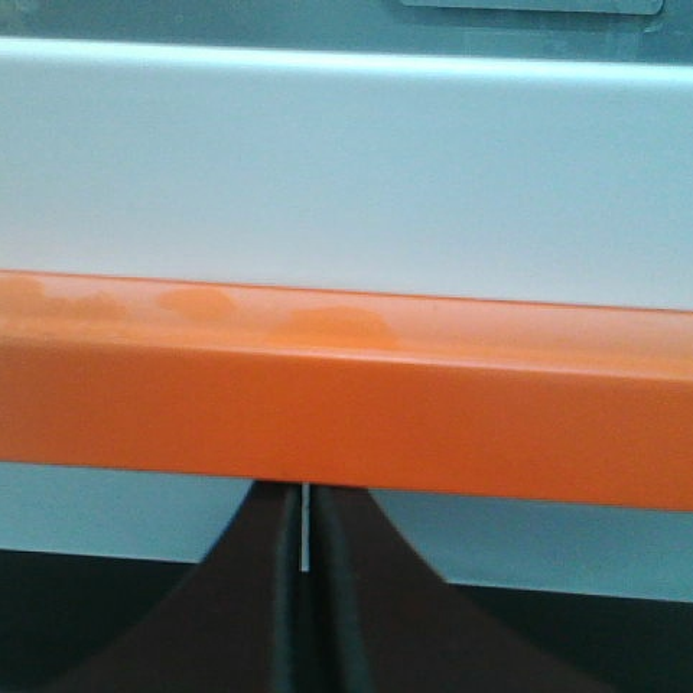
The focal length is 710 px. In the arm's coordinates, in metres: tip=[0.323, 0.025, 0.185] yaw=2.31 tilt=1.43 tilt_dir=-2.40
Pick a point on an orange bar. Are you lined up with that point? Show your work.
Orange bar: pixel (490, 397)
Where the gripper would land if it went straight down: (301, 502)
Gap right in the image ≈ 0.025 m
Gap up in the image ≈ -0.012 m (measured in the arm's xy plane; from this camera angle, the point appears above the landing spot)
Image right, in the arm's axes = (cos(yaw), sin(yaw)) = (cos(2.31), sin(2.31)) = (-0.674, 0.739)
Image up, in the arm's axes = (-sin(yaw), cos(yaw)) = (-0.739, -0.674)
Move = gap right * image right + gap up * image up = 0.025 * (-0.674, 0.739) + (-0.012) * (-0.739, -0.674) = (-0.008, 0.027) m
Target = tip + move = (0.323, 0.025) + (-0.008, 0.027) = (0.315, 0.052) m
Length of the move = sqrt((-0.008)^2 + 0.027^2) = 0.028 m
Lined up (within 0.02 m)? 0.028 >= 0.02, so no
